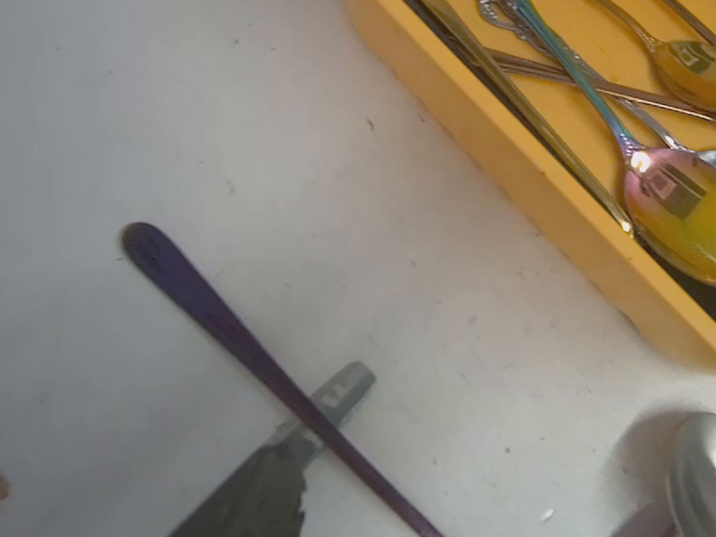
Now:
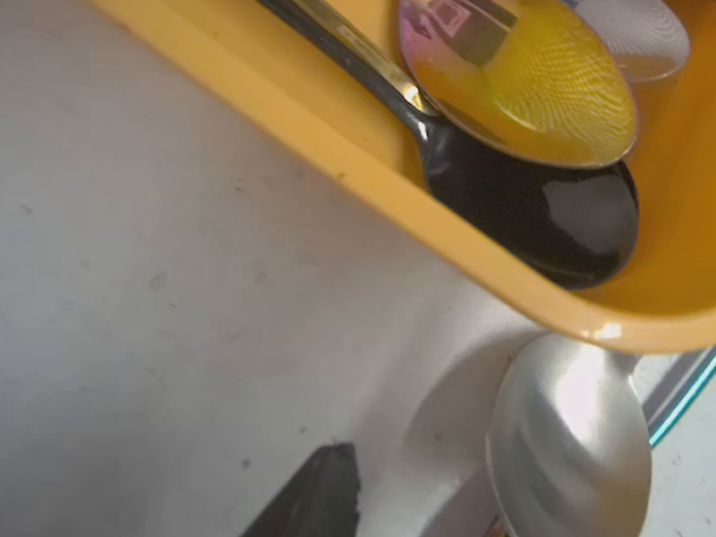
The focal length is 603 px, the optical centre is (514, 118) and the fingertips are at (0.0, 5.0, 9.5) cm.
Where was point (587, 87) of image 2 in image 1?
out of view
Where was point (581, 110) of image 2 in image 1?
out of view
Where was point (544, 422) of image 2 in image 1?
[704, 463]
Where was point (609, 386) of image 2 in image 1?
out of view
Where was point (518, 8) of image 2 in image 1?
[706, 185]
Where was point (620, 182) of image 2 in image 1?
out of view
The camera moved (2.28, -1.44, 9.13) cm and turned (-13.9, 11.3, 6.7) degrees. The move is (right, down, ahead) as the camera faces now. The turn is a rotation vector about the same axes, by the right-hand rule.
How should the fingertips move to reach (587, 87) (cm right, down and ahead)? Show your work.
Match in image 1: out of view, so can't triangulate
Depth: about 14.0 cm
Right of the camera = (x - centre x) * depth / focal length = (587 - 514) * 14.0 / 603 = 1.7 cm
Down from the camera = (y - centre y) * depth / focal length = (87 - 118) * 14.0 / 603 = -0.7 cm
From the fingertips = (right, down, depth) - fingertips = (1.7, -0.7, 14.0) - (0.0, 5.0, 9.5) = (1.7, -5.7, 4.5) cm
Would the fingertips close on that exact spot? no
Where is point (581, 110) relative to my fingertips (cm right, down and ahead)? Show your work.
Match in image 1: out of view, so can't triangulate
Depth: about 13.8 cm
Right of the camera = (x - centre x) * depth / focal length = (581 - 514) * 13.8 / 603 = 1.5 cm
Down from the camera = (y - centre y) * depth / focal length = (110 - 118) * 13.8 / 603 = -0.2 cm
From the fingertips = (right, down, depth) - fingertips = (1.5, -0.2, 13.8) - (0.0, 5.0, 9.5) = (1.5, -5.2, 4.3) cm
Would the fingertips close on that exact spot? no
